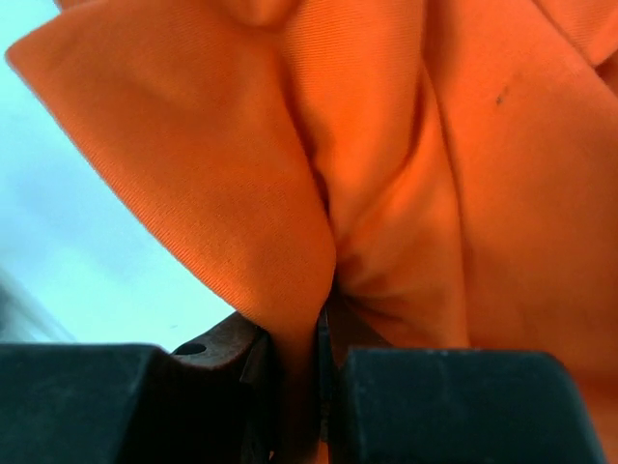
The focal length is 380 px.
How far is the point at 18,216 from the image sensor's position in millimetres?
256

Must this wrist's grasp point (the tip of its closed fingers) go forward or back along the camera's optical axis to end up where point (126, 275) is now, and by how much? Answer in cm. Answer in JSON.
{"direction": "forward", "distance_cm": 7.5}

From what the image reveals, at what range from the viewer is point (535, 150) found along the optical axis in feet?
0.314

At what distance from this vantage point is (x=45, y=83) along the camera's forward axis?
88mm

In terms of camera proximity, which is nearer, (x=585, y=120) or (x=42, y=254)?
(x=585, y=120)

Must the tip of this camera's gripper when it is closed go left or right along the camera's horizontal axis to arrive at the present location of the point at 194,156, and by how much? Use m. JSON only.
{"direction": "left", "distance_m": 0.024}

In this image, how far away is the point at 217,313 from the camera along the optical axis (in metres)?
0.198

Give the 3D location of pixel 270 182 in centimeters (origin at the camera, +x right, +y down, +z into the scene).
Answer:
(-1.2, -1.2, 9.6)

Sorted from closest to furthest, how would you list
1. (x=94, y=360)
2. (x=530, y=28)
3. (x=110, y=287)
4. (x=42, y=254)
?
1. (x=94, y=360)
2. (x=530, y=28)
3. (x=110, y=287)
4. (x=42, y=254)

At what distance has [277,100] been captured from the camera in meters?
0.101

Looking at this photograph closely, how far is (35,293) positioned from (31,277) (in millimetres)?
15

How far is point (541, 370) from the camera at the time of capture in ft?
0.106

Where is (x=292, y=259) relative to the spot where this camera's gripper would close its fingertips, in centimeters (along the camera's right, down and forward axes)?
(-0.1, -1.1, -5.5)

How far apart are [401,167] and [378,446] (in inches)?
3.26

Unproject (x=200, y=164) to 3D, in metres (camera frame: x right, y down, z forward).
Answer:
(-0.028, -0.016, 0.092)

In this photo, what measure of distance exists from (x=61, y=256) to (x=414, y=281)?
244 mm

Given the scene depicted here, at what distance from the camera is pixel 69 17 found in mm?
91

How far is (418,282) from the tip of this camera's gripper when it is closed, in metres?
0.053

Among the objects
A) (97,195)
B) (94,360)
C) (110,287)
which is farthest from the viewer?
(110,287)

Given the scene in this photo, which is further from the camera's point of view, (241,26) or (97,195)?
(97,195)

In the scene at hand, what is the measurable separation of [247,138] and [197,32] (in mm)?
30

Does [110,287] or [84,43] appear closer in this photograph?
[84,43]

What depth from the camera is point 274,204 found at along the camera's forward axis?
0.312 feet

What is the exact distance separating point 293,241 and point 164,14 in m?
0.065

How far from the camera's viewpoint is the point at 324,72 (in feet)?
0.320

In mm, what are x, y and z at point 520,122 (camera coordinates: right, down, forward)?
(51, -27, 94)

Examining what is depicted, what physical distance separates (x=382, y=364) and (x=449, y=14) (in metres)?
0.092
